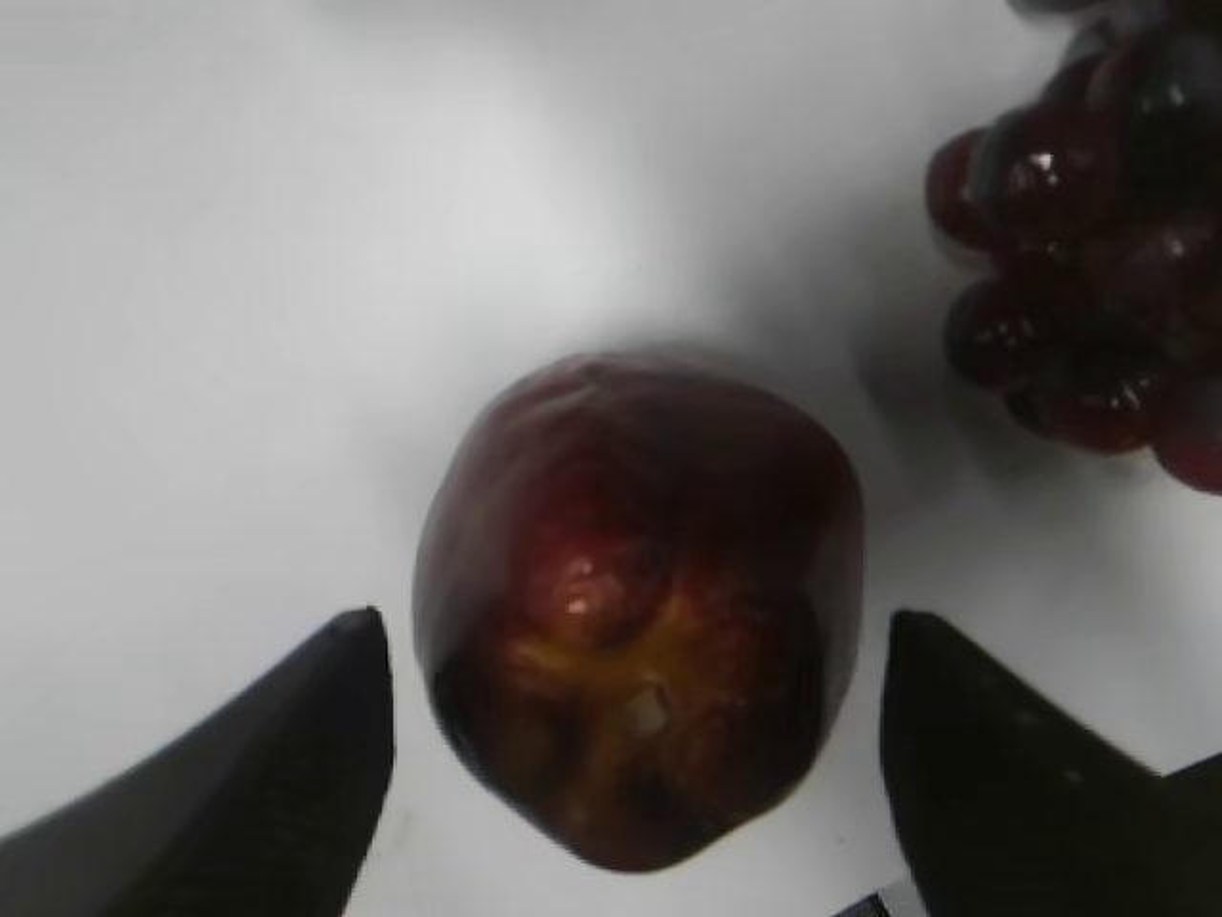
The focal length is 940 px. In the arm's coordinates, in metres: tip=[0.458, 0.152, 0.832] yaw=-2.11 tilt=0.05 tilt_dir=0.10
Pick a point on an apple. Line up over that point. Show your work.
Apple: pixel (638, 604)
Going straight down, the gripper lands at: (628, 674)
Offset right in the image ≈ 0.002 m
Offset up in the image ≈ 0.013 m
Image right, in the arm's axes = (cos(yaw), sin(yaw)) = (cos(-2.11), sin(-2.11)) = (-0.513, -0.858)
Image up, in the arm's axes = (-sin(yaw), cos(yaw)) = (0.858, -0.513)
Move = offset right × image right + offset up × image up = 0.002 × (-0.513, -0.858) + 0.013 × (0.858, -0.513) = (0.010, -0.008) m
Target = tip + move = (0.458, 0.152) + (0.010, -0.008) = (0.468, 0.144) m
Length of the move = √(0.010² + (-0.008)²) = 0.013 m
Lined up before moving (within 0.02 m)? 0.013 < 0.02, so yes
